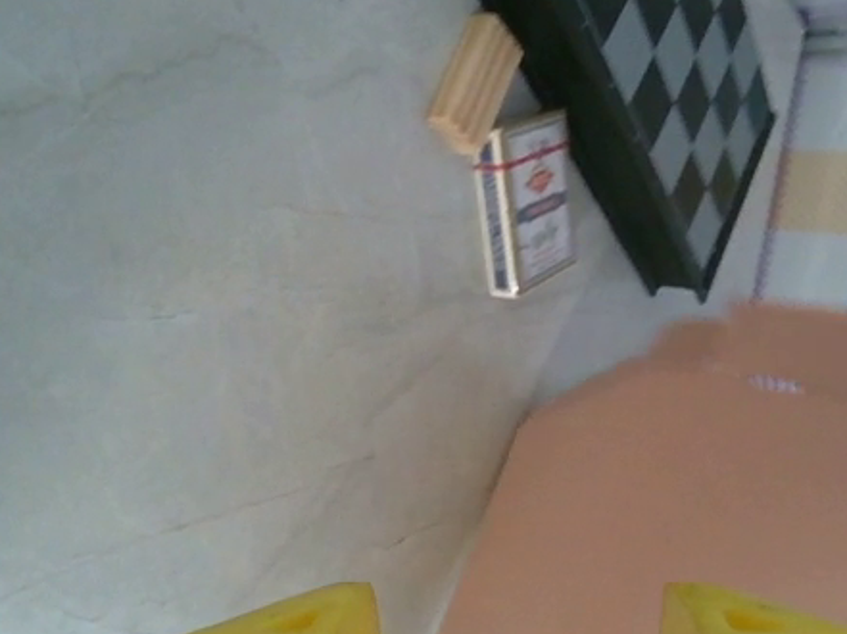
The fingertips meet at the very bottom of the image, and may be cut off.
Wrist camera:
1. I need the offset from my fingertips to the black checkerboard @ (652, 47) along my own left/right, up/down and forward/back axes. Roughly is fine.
Right: 0.08 m, up: 0.03 m and forward: 0.38 m.
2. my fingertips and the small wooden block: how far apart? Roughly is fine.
0.30 m.
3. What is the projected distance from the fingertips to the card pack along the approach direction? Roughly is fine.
0.32 m.
